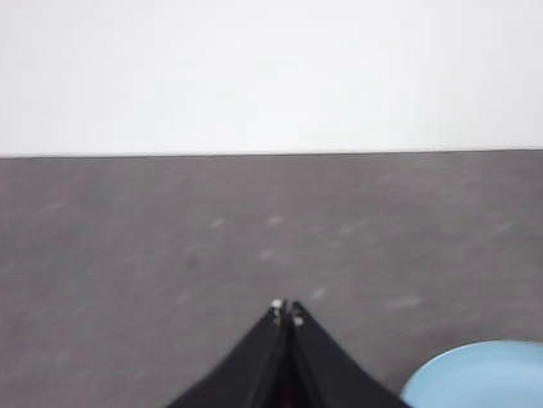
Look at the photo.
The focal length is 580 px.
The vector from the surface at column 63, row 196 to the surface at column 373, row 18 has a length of 17.8 in.
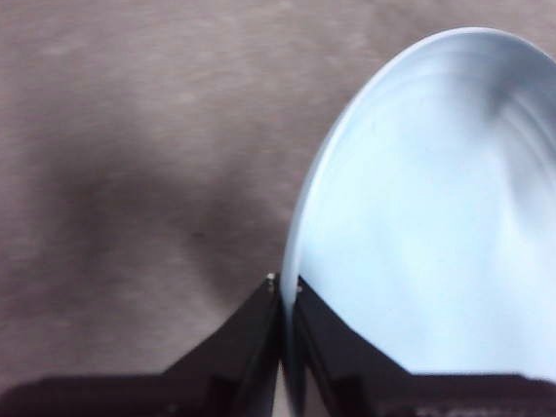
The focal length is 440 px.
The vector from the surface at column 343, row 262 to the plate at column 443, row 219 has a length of 2.2 in.
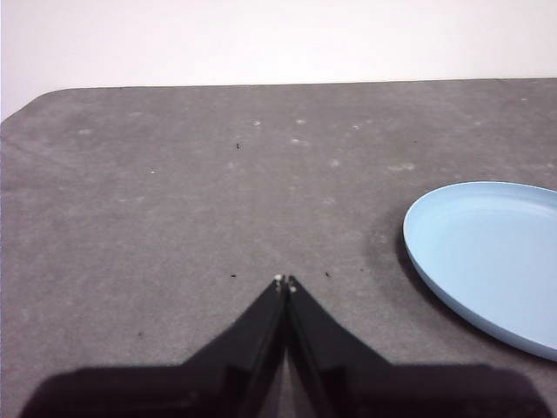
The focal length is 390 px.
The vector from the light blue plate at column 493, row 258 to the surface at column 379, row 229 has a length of 3.7 in.
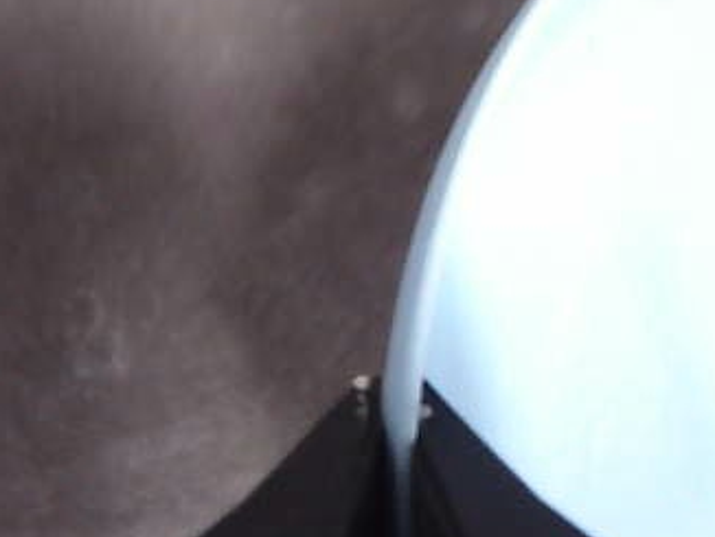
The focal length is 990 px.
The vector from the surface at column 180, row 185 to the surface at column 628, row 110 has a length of 5.3 in.
